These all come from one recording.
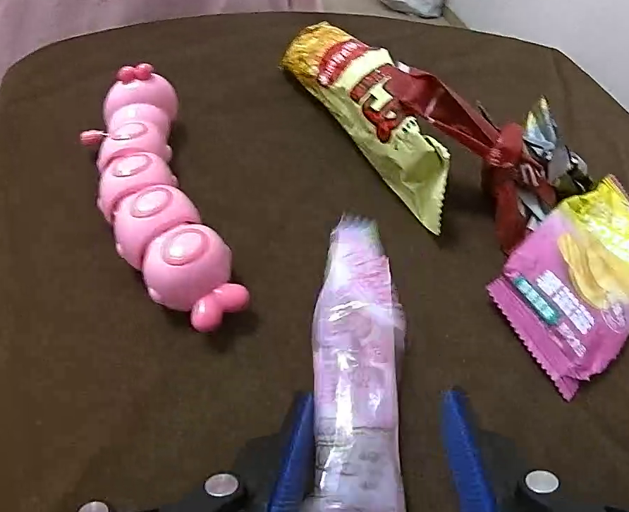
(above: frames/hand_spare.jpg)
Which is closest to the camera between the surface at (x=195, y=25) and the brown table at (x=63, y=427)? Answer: the brown table at (x=63, y=427)
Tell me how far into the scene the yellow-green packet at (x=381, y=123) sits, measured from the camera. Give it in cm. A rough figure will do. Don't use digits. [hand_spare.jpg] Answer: eighteen centimetres
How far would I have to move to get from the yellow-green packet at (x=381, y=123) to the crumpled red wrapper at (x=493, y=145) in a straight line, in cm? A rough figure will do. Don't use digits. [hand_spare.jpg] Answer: five centimetres
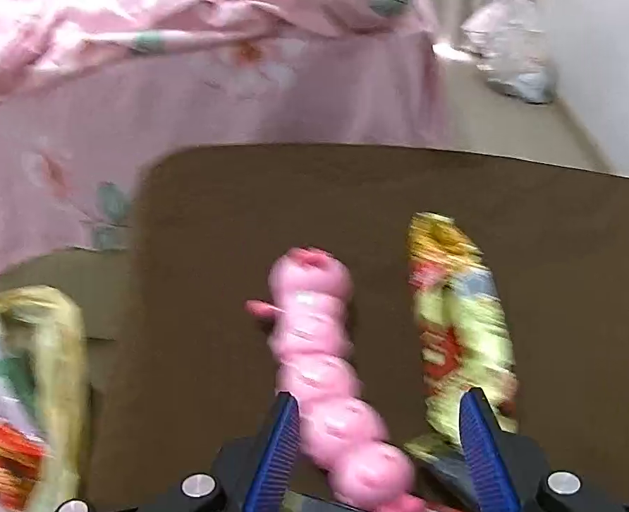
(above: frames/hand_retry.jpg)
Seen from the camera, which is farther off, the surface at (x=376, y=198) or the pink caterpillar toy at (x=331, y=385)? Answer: the surface at (x=376, y=198)
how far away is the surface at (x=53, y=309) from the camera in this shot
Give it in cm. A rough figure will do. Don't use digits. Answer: twenty-four centimetres
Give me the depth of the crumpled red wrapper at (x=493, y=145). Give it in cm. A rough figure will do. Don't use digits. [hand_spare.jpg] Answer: eighteen centimetres
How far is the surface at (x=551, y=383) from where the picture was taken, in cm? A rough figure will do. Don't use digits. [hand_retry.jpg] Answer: twenty-one centimetres
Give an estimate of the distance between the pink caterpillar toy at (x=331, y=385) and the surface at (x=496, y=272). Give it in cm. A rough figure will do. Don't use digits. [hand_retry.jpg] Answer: fifteen centimetres
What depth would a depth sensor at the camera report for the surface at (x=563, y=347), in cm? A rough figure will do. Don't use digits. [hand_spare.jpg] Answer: fourteen centimetres
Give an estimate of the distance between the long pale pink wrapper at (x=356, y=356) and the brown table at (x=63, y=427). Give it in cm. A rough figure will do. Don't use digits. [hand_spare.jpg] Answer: ten centimetres
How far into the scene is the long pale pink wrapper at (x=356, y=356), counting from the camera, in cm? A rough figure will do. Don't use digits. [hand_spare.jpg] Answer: twelve centimetres
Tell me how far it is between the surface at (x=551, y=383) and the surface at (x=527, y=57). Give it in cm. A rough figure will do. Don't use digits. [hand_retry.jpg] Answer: one hundred seventy centimetres
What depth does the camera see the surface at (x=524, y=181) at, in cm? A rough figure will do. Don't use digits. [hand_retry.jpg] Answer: thirty-five centimetres
